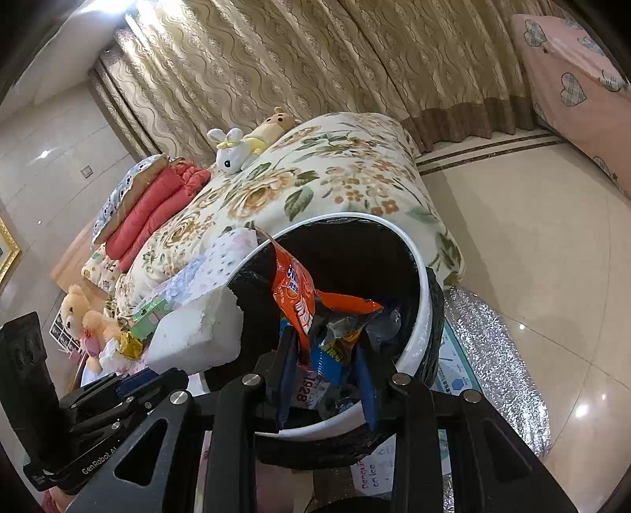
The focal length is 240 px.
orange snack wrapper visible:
yes
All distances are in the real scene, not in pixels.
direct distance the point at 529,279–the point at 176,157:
211.6 centimetres
